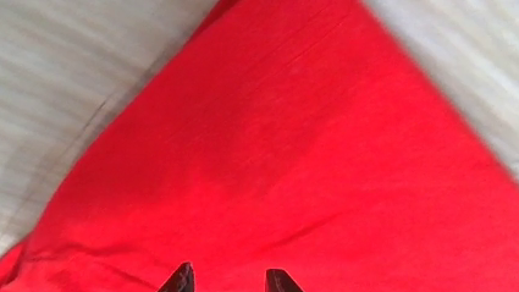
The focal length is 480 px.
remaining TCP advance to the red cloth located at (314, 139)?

1.5 inches

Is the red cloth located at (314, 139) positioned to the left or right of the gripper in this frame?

right

